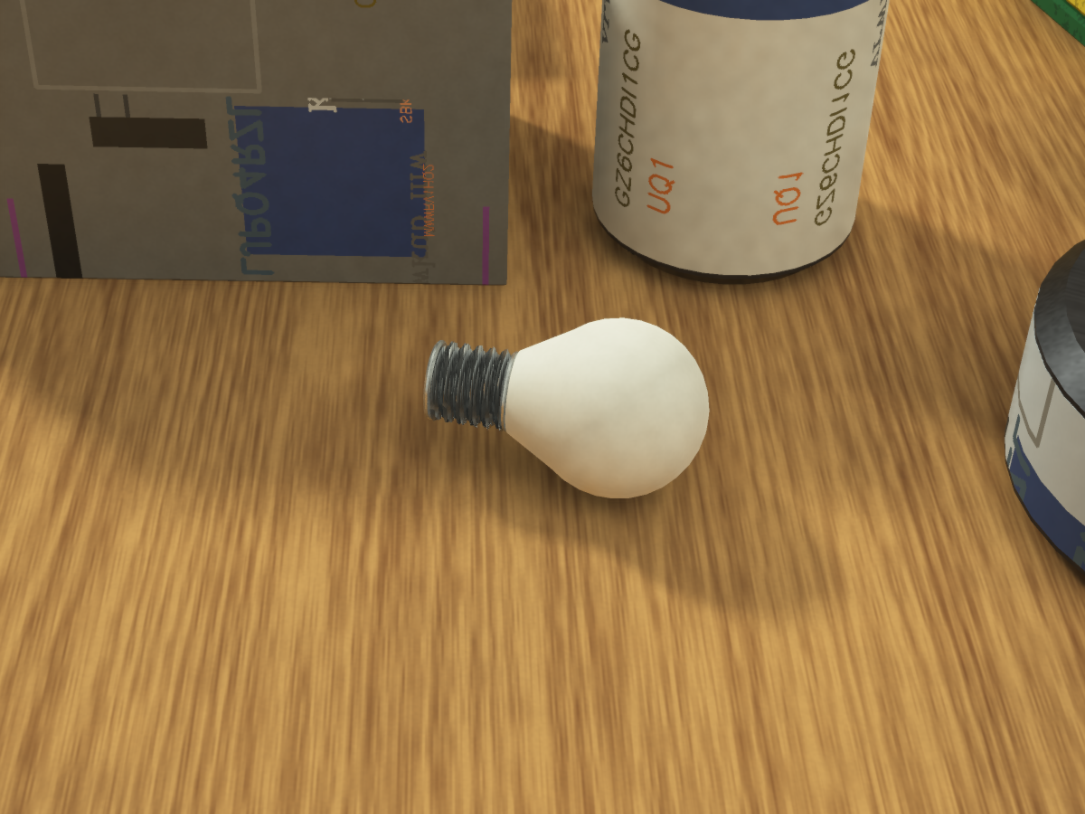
What's the camera depth reading for the bulb at (x=583, y=402)? (Unit: cm) No need to be exact.
Answer:
29 centimetres
What is the direct line distance between the point at (x=44, y=622) and the bulb at (x=583, y=402)? (Unit: cm) No need to be exact.
Answer:
9 centimetres
Work out whether the point at (x=44, y=622) or the point at (x=122, y=364) is the more distant one.
Answer:
the point at (x=122, y=364)
How far does the camera sit from the point at (x=0, y=216)? (Unit: cm) No need to be exact.
Answer:
34 centimetres
Estimate the real-world distance between the point at (x=788, y=23) and the point at (x=1067, y=497). (Unit: cm) No need to be exact.
Answer:
10 centimetres
Estimate how far from the lens the point at (x=1067, y=497) is. (Unit: cm) No need to be exact.
Answer:
29 centimetres
the depth at the point at (x=956, y=165)? (Unit: cm) No need to be exact.
Answer:
39 centimetres
is the point at (x=788, y=23) closer than 10 centimetres to the camera
Write 1 for yes and 0 for no.
Answer:
0
